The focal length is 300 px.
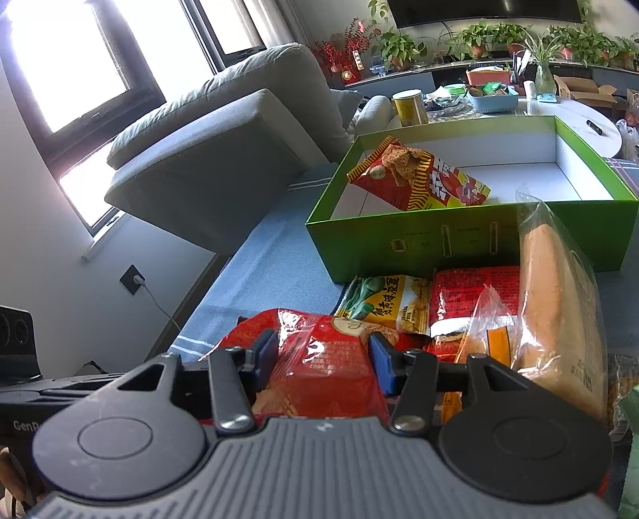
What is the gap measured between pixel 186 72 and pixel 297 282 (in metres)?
1.572

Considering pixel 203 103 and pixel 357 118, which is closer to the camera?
pixel 203 103

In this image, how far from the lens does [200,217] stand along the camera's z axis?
2.153ft

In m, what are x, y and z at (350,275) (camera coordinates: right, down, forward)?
(0.024, 0.008, 0.256)

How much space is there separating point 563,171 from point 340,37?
2.210 m

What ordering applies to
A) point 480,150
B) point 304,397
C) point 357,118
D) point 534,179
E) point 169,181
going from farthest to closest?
1. point 357,118
2. point 169,181
3. point 480,150
4. point 534,179
5. point 304,397

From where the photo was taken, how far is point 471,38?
1332 mm

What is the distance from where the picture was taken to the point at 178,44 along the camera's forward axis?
44.69 inches

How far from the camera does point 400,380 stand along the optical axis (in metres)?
0.086

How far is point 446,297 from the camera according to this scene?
0.183 m

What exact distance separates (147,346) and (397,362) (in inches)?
45.23

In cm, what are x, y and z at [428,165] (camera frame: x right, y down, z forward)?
(9.6, -9.1, 24.4)

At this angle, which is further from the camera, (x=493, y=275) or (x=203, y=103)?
(x=203, y=103)

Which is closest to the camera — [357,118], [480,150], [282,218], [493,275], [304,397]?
[304,397]

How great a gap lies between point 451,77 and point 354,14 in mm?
854

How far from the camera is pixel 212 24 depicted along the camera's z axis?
4.268 feet

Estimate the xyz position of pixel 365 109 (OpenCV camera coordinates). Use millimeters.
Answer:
(120, -432, 736)

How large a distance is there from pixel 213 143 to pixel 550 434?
48.3 cm

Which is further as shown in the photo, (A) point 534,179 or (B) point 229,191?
(B) point 229,191

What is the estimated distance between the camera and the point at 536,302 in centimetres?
11.1

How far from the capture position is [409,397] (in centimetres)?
6.4

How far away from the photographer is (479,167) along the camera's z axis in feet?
1.049

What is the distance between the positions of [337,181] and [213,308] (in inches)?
7.35
